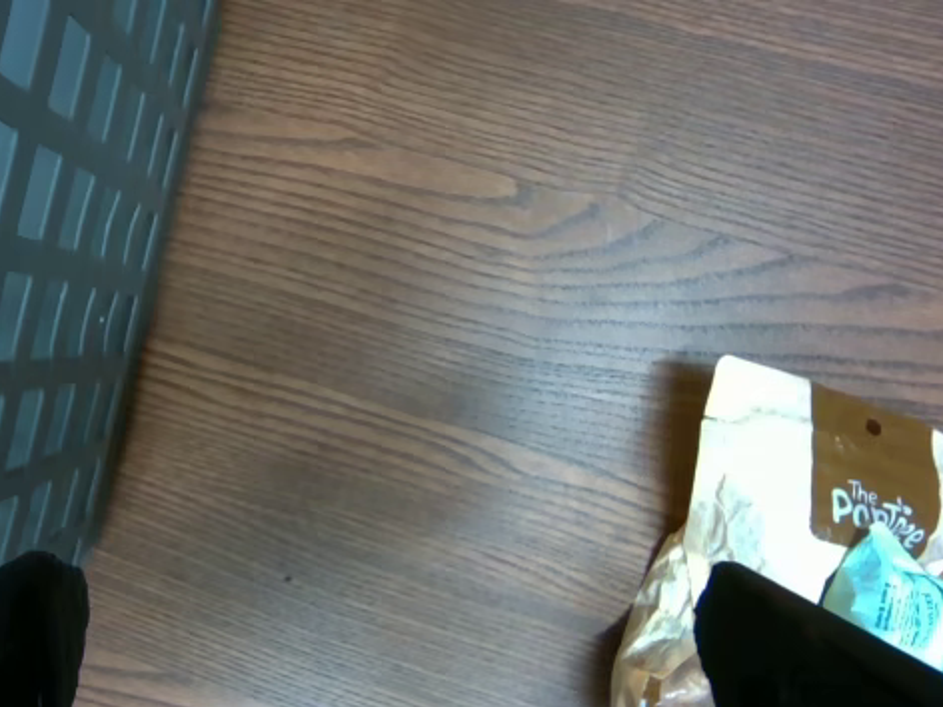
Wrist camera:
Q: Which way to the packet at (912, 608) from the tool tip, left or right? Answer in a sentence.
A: To reach the packet at (912, 608), the hand has to go right.
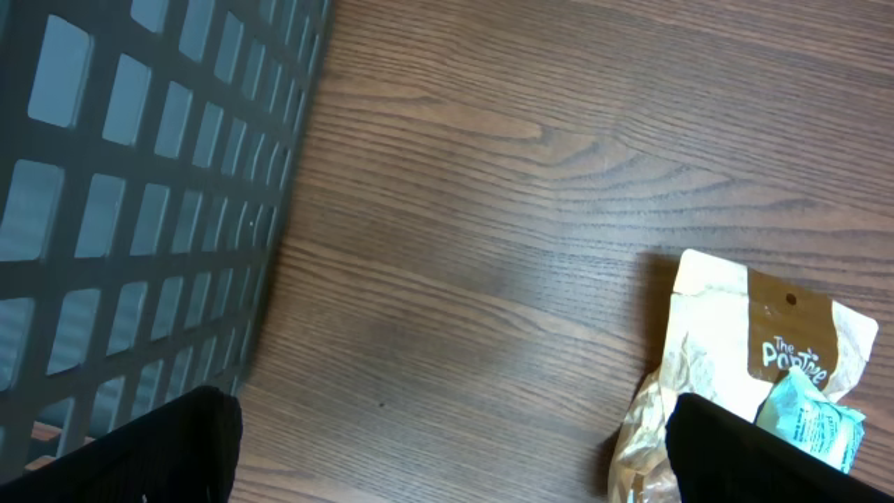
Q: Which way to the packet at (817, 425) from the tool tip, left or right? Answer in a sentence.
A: To reach the packet at (817, 425), the hand has to go right.
